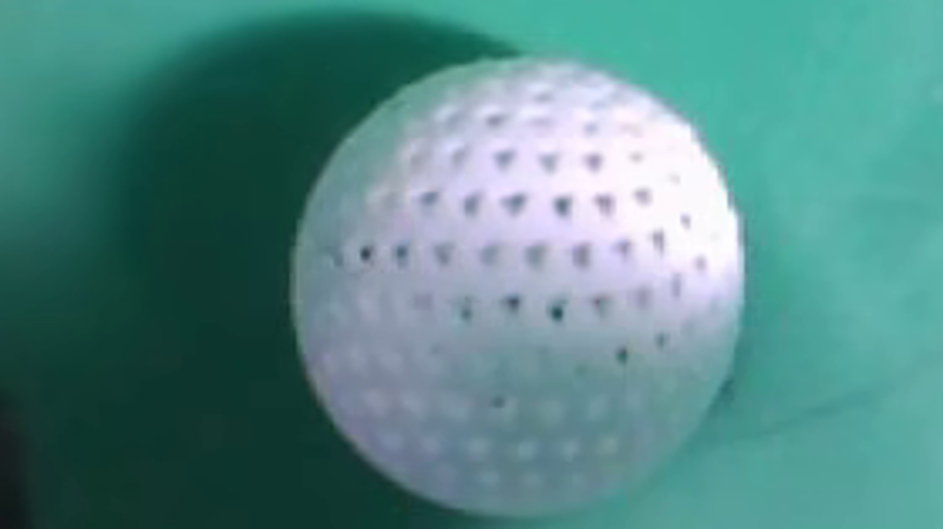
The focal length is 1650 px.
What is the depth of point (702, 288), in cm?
13.8
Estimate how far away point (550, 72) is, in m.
0.145
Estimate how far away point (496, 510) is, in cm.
14.1
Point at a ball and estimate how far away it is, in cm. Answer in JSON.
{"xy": [523, 237], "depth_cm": 13.2}
